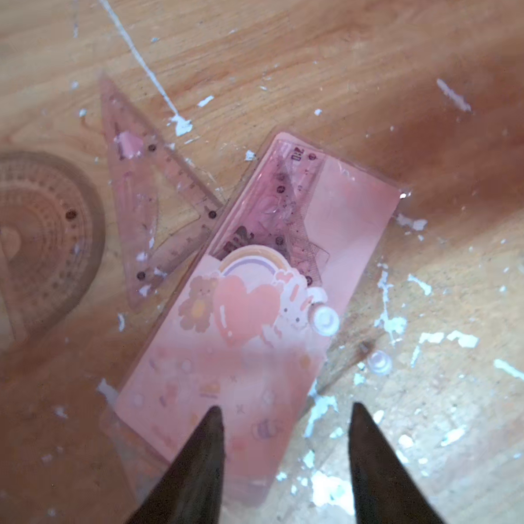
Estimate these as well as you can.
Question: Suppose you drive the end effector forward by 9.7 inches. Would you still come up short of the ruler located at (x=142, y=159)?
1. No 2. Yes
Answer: 1

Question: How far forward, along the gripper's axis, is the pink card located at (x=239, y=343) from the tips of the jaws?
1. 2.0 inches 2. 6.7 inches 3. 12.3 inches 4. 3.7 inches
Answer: 1

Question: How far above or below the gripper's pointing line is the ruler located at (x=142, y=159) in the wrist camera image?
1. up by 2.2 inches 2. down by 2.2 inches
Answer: 1

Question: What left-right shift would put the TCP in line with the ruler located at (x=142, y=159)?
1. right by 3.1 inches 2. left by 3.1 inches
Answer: 2

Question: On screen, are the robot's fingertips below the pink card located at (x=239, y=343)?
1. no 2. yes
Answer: 2

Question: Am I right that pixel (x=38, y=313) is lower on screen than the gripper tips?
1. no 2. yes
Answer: 1

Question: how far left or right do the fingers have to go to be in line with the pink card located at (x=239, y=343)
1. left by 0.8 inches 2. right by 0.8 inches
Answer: 1

